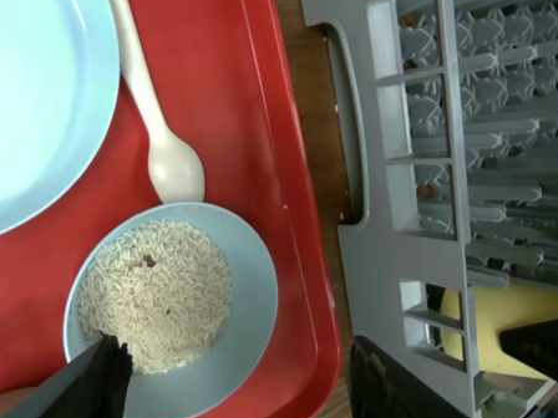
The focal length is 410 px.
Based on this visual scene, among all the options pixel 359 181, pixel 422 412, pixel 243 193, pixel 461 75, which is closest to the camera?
pixel 422 412

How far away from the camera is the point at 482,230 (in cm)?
42.1

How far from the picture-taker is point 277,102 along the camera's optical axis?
280 mm

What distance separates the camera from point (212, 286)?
0.253m

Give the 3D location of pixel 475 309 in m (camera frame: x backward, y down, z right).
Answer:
(-0.271, 0.065, 0.125)

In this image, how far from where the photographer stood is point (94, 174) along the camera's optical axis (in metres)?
0.219

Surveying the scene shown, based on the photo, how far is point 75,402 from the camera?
0.064 meters

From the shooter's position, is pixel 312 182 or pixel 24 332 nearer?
pixel 24 332

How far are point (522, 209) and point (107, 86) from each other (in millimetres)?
430

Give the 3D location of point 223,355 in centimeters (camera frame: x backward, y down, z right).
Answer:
(-25.0, 9.2, -3.5)

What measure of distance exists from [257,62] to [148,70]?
7.7 centimetres

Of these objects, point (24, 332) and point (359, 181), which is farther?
point (359, 181)

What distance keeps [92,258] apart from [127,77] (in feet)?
0.337

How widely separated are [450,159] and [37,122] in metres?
0.230

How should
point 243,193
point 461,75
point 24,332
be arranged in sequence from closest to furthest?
point 24,332 < point 243,193 < point 461,75

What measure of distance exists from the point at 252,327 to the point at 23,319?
13.1 cm

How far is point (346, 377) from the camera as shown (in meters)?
0.361

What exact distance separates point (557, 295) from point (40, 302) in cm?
33.1

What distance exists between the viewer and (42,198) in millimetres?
190

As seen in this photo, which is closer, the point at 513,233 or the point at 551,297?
the point at 551,297

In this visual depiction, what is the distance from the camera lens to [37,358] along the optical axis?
21.0 cm

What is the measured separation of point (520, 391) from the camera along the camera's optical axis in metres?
0.343

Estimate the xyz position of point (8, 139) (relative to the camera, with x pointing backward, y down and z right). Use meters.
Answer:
(-0.191, -0.035, -0.137)
